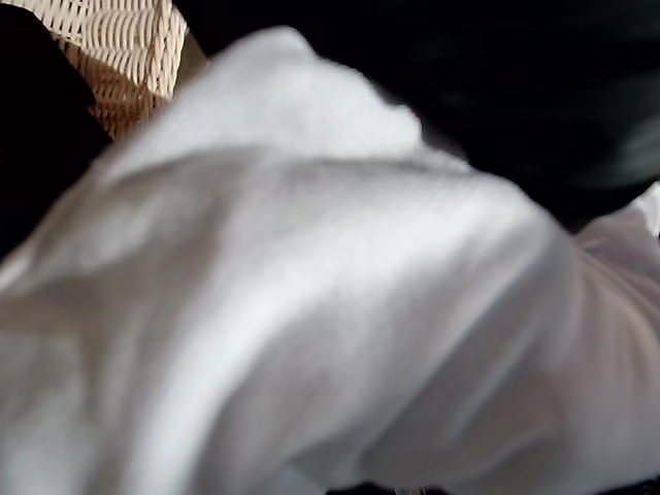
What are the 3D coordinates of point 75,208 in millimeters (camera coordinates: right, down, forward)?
(-73, -16, 91)

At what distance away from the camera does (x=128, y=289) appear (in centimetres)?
8.6

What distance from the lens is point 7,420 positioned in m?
0.076

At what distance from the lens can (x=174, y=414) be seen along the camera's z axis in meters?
0.076

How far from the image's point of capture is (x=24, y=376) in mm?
81

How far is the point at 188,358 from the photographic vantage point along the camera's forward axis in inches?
3.04

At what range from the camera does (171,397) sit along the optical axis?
0.250 feet

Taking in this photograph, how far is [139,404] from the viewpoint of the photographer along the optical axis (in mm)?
77

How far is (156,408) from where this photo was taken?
0.076 metres

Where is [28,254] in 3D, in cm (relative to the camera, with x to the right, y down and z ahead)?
(-8.7, -0.3, 9.1)

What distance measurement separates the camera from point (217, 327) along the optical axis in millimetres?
77

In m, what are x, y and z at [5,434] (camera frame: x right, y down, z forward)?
(-0.077, 0.040, 0.074)
